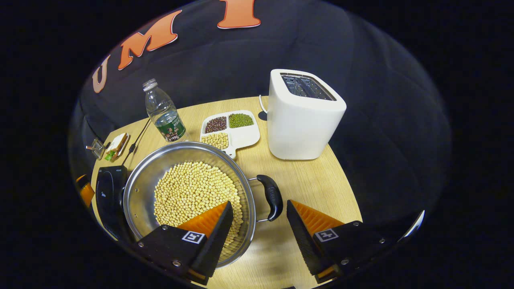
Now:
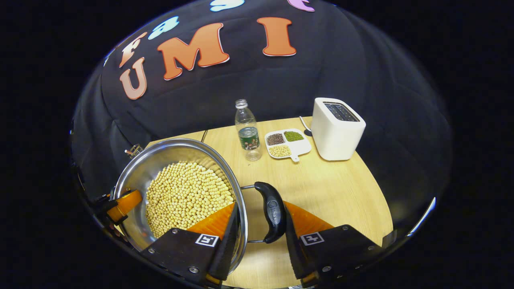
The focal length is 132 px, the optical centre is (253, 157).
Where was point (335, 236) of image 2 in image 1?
on the gripper
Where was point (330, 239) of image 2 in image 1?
on the gripper
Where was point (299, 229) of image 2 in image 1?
on the gripper
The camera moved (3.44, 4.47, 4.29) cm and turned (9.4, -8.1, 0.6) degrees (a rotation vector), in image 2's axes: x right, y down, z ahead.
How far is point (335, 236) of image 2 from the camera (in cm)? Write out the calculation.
Same point in image 1: it moves with the camera, so can't triangulate
Estimated depth ≈ 5.9 cm
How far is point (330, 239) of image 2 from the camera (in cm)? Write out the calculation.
Same point in image 1: it moves with the camera, so can't triangulate
Estimated depth ≈ 5.7 cm
